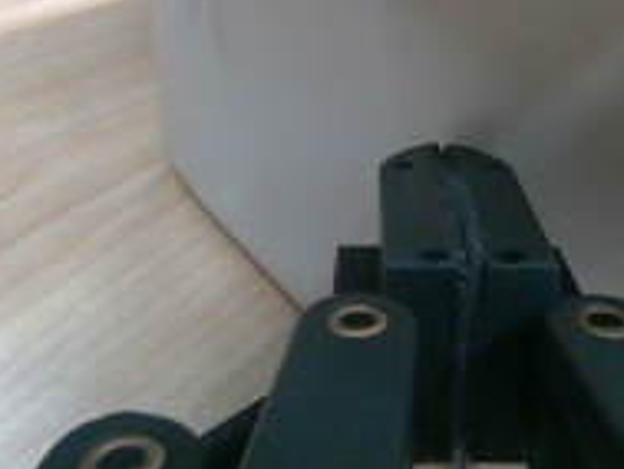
Tell me how far into the scene the point at <520, 4> sits, measured from the camera. [cm] That's 8.1 cm.
Please report the distance between the lens and the point at <615, 361>. [cm] Its depth is about 6.5 cm.
Of the point at <259, 368> and the point at <589, 322>, which sits deeper in the scene? The point at <259, 368>.
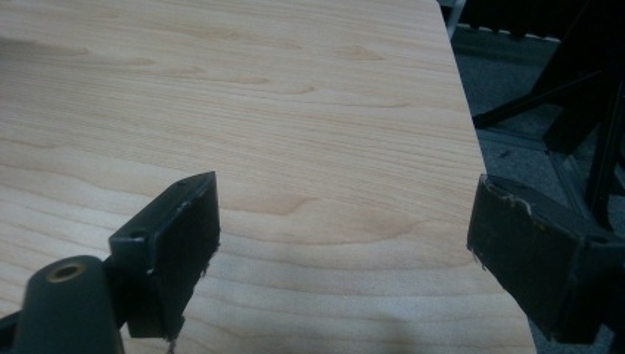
Tell me how far into the scene the point at <425, 325> sits, measured from the camera. [cm] That's 11.7 cm.
Please report the distance between the lens and the point at <572, 161>. [cm] Its depth is about 112.9 cm.
Of the point at <133, 233> and the point at <40, 236>, which sits deeper in the scene? The point at <40, 236>.
